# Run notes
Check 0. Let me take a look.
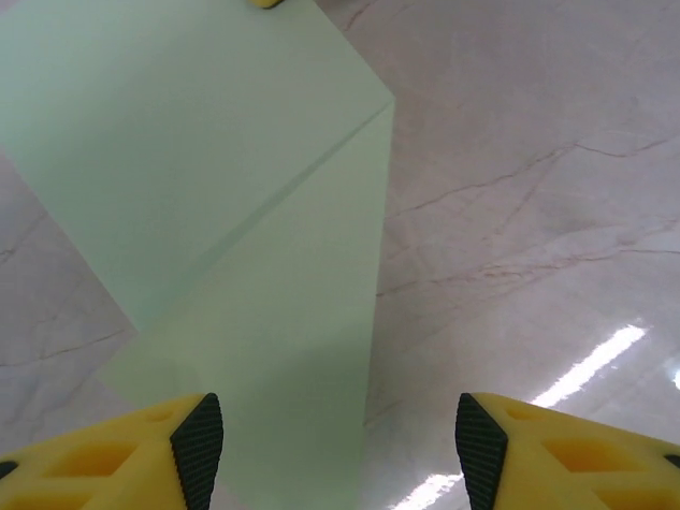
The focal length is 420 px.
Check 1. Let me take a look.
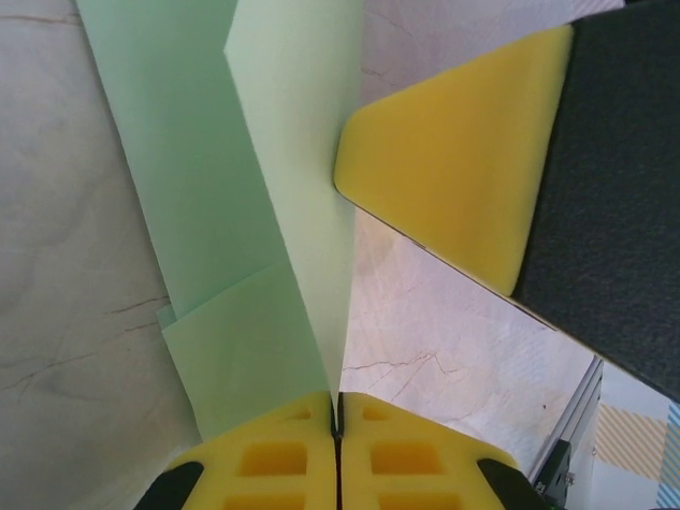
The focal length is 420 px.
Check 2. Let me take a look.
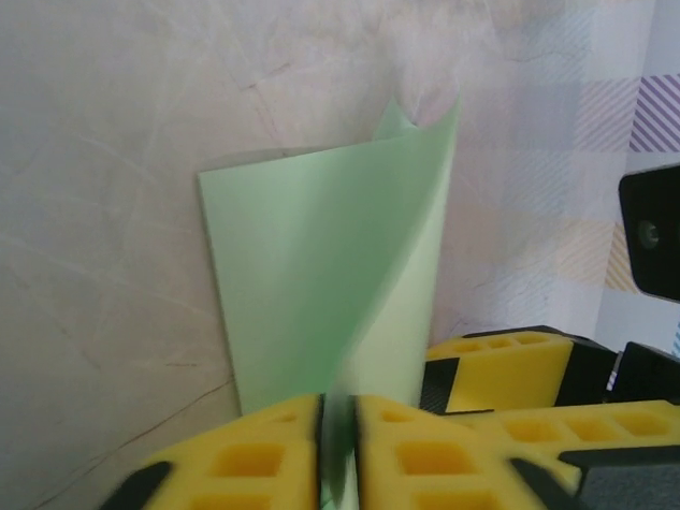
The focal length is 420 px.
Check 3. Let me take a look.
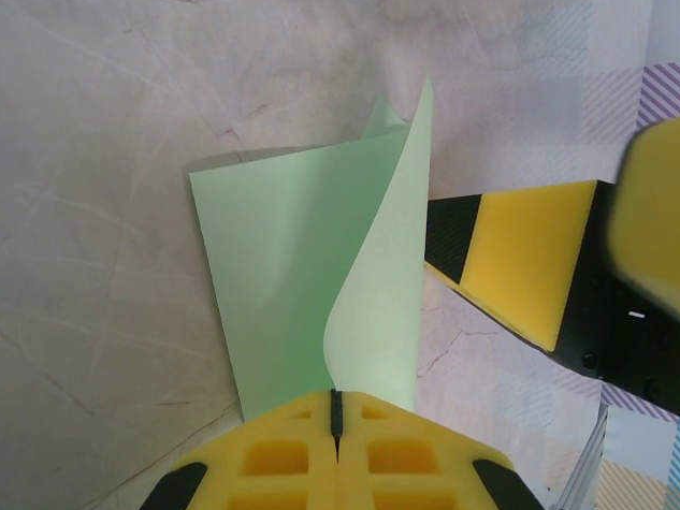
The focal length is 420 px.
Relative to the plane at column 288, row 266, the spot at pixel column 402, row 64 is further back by 2.8 cm.
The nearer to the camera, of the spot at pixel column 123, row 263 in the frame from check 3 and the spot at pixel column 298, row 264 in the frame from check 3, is the spot at pixel column 123, row 263 in the frame from check 3.
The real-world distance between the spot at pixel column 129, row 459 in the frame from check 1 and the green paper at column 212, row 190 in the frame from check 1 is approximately 5.5 cm.
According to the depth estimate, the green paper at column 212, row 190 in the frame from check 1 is 8.3 cm from the camera.
